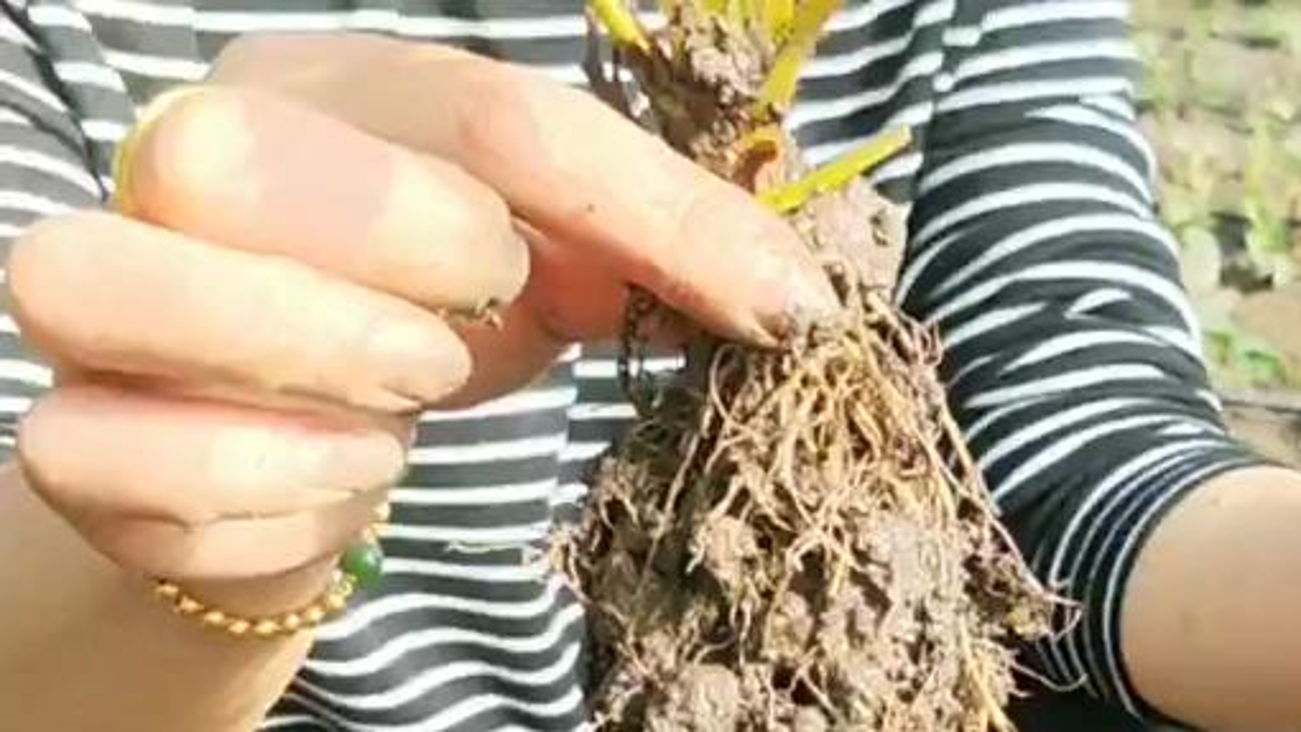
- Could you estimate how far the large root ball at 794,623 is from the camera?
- 71.0 centimeters
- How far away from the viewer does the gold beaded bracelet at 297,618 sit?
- 69.1 centimeters
